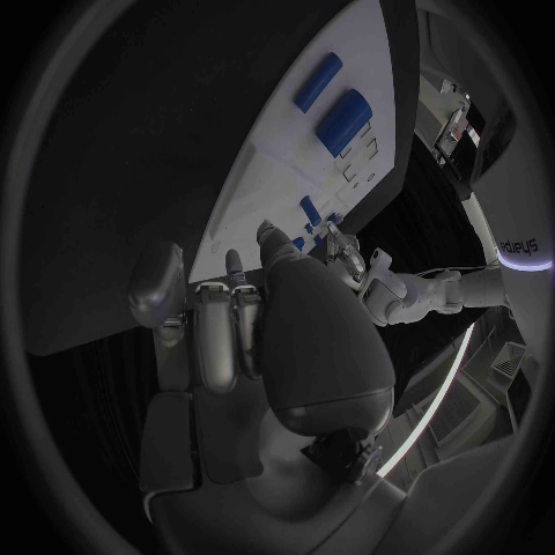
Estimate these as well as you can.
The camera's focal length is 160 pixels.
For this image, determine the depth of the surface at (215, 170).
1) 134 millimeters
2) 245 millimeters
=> 1
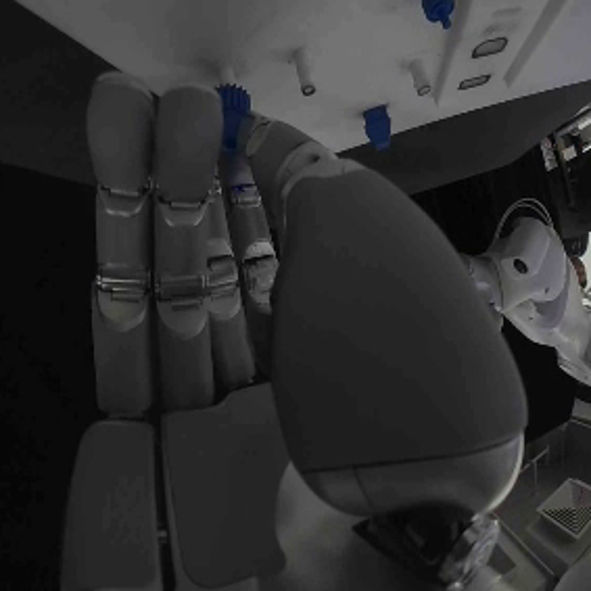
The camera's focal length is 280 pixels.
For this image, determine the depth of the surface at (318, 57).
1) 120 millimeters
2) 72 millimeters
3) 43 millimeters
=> 1
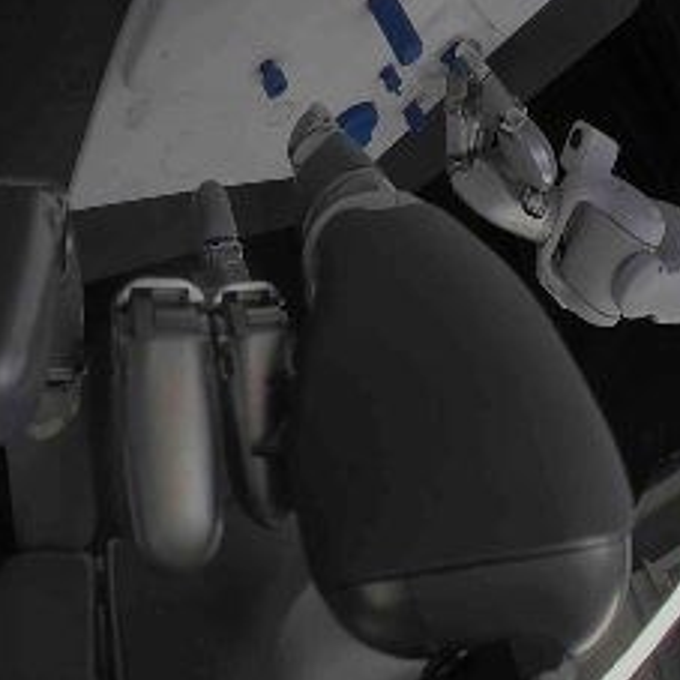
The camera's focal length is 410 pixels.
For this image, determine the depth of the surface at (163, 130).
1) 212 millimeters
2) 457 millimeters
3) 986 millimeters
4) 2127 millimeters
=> 1
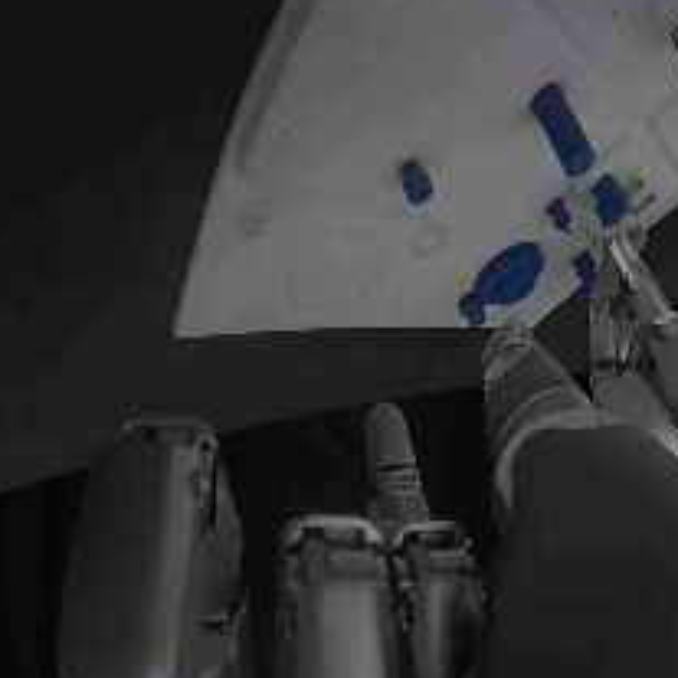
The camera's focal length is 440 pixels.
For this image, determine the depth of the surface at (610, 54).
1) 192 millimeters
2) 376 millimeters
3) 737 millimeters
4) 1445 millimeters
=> 1
